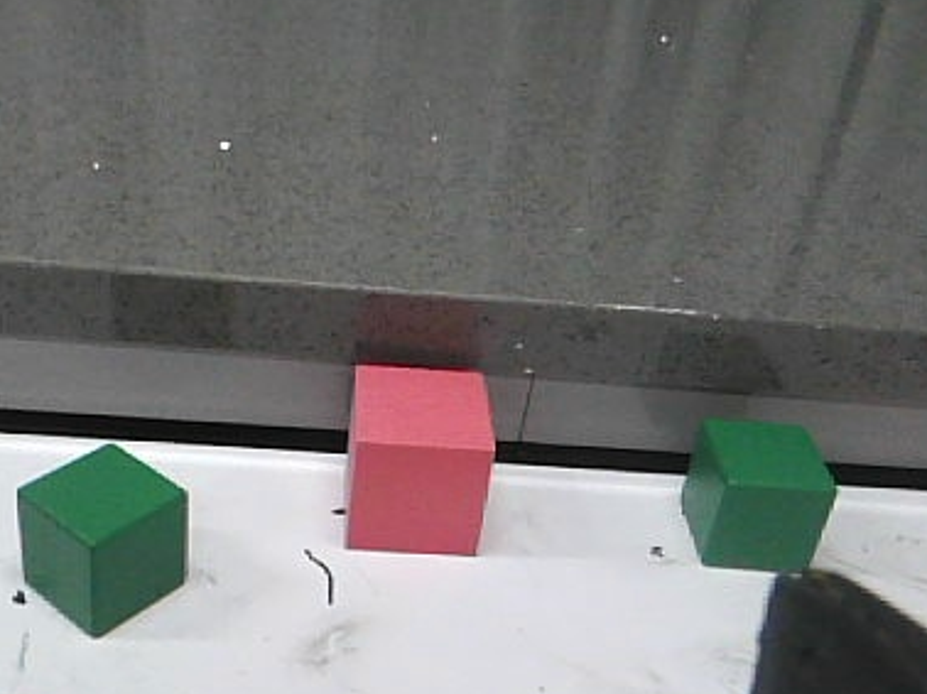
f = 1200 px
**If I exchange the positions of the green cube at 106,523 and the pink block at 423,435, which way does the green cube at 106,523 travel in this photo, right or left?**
Right

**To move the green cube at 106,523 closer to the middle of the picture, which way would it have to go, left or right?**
Right

